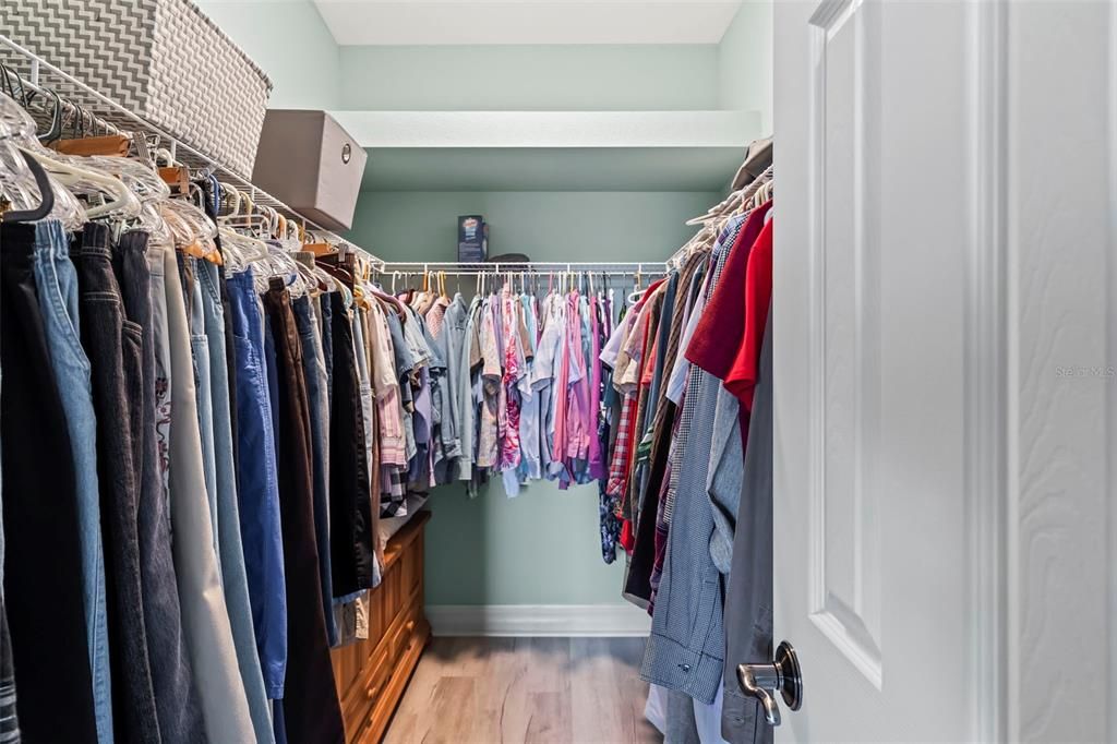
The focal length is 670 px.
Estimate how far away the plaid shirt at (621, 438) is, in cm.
220.1
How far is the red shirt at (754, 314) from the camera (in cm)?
99.6
